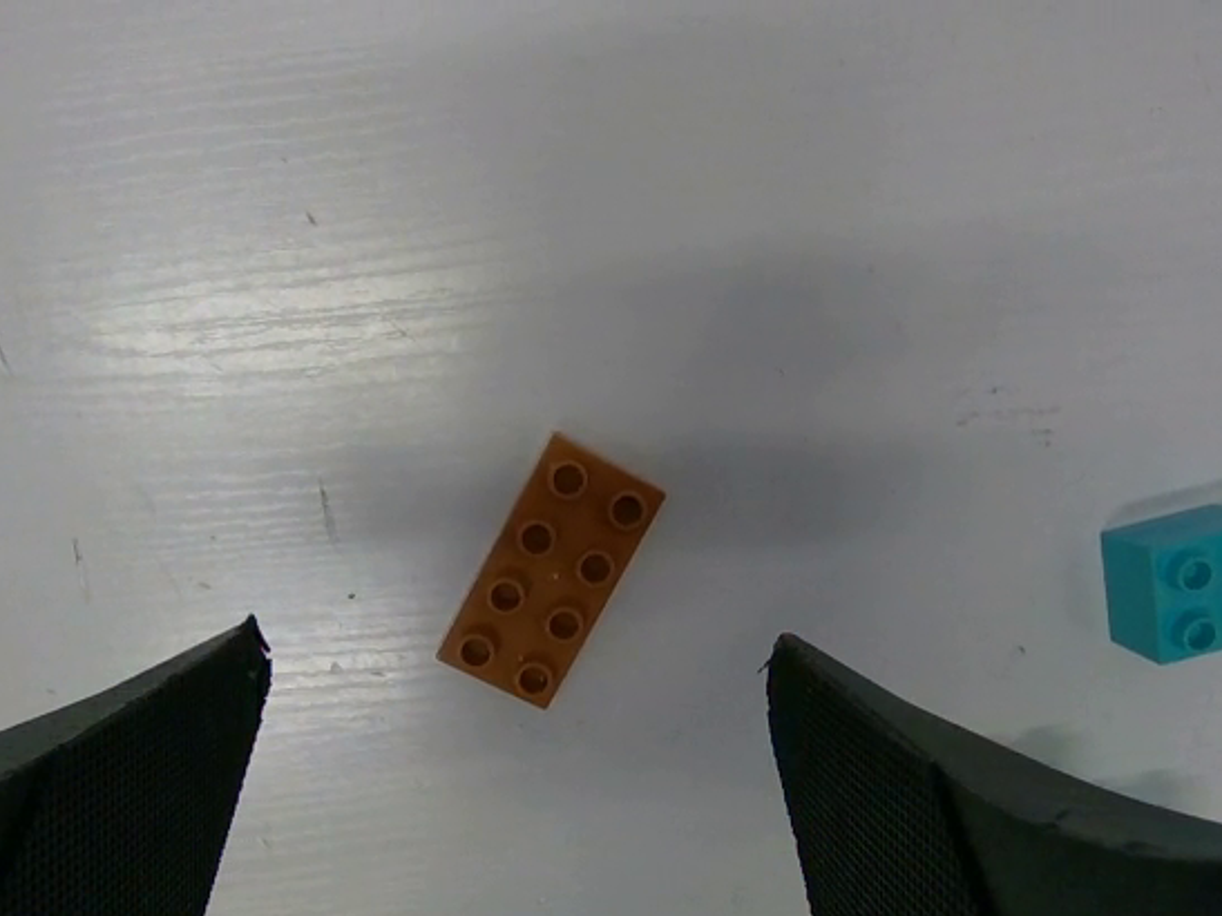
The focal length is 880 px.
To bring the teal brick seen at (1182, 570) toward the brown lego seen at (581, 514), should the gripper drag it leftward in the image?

Yes.

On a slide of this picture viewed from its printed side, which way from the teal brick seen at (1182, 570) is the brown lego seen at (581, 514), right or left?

Left.

